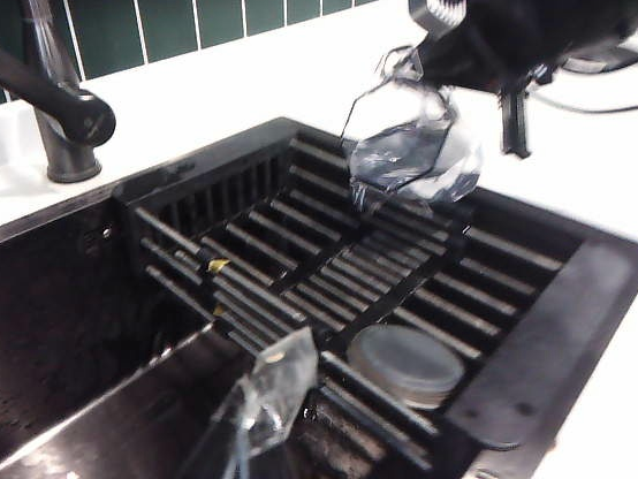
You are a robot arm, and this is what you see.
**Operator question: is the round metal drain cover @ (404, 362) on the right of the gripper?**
Yes.

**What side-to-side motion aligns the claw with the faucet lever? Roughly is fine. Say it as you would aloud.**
Seven inches left.

